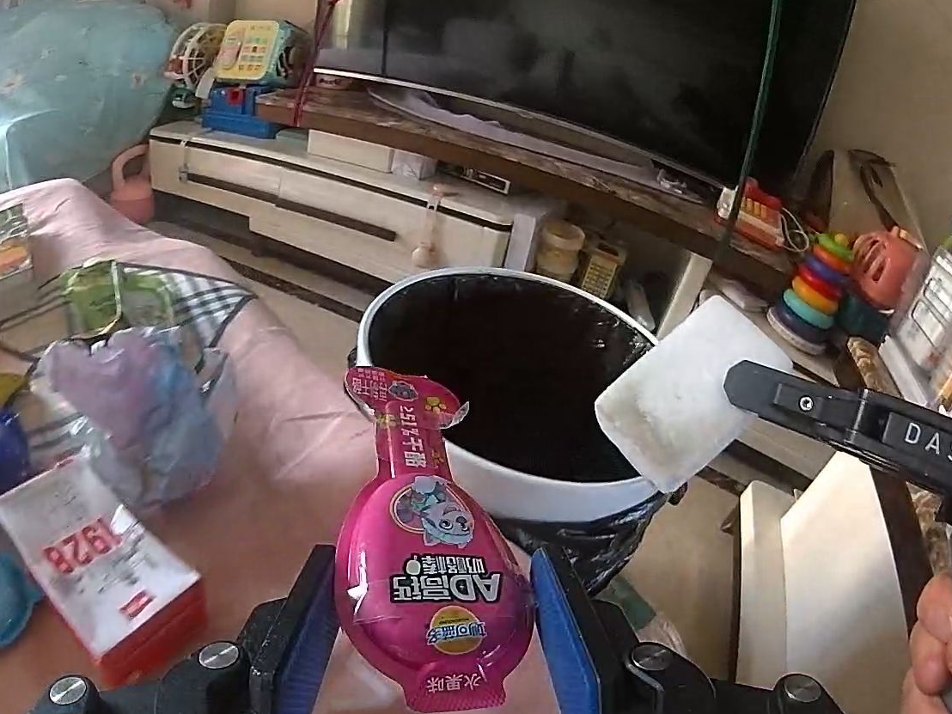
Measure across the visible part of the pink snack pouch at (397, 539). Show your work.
True span ≈ 3.8 cm
Edges: (338, 539), (504, 539)
Span in pixels = 504 − 338 = 166 px
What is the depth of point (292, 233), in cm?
125.1
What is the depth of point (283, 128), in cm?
122.2
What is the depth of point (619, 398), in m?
0.206
